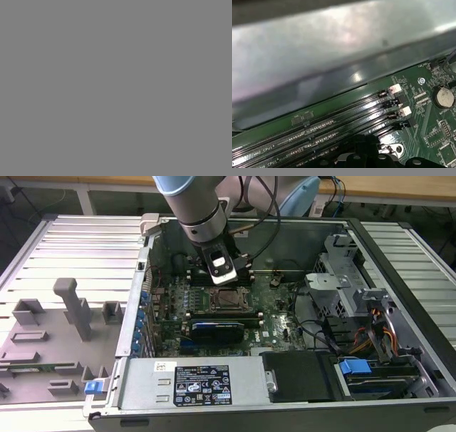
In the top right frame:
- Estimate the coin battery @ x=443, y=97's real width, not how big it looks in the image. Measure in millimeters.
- That'd be about 23mm.
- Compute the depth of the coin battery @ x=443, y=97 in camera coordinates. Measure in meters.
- Estimated at 0.194m.
